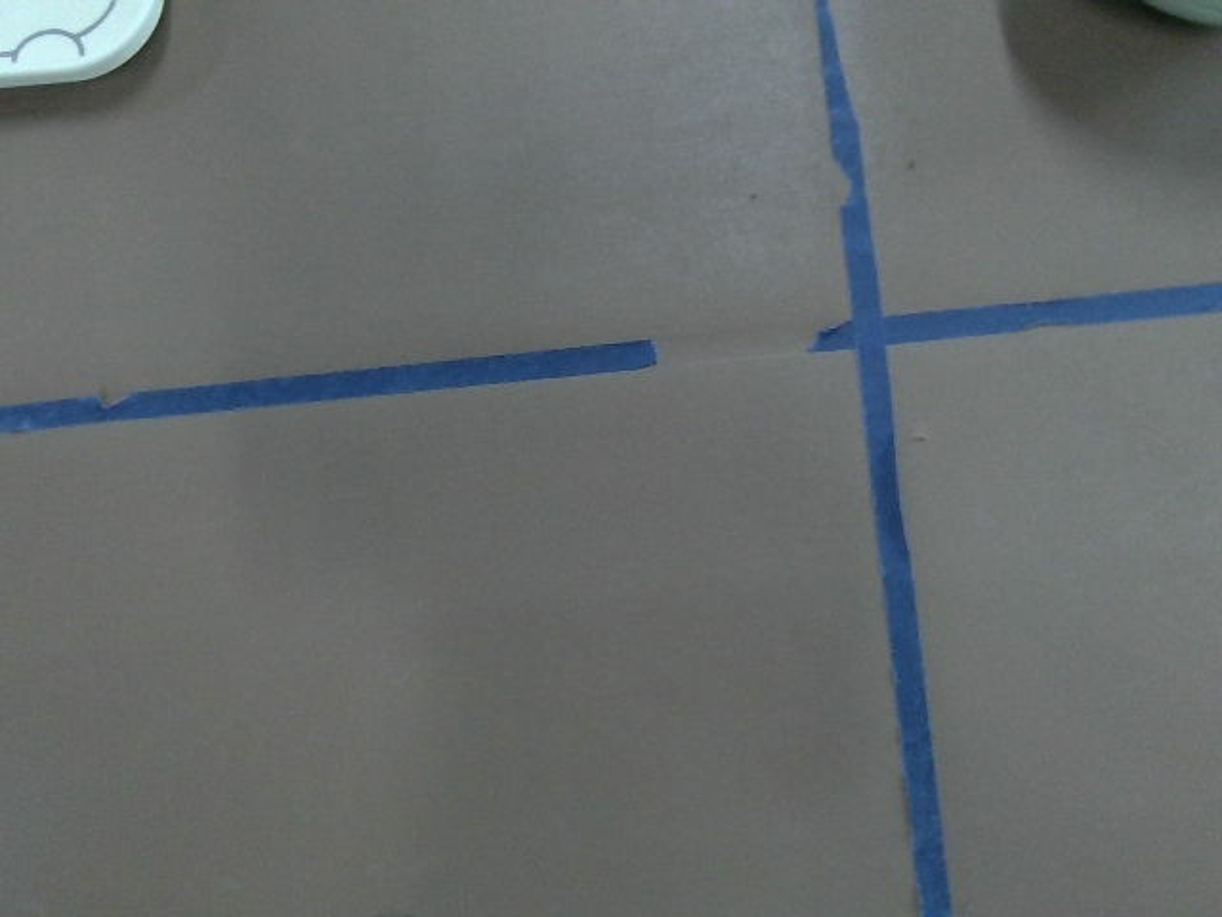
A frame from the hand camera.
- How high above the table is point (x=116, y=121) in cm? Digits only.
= 0.0
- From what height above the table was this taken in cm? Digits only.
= 29.6
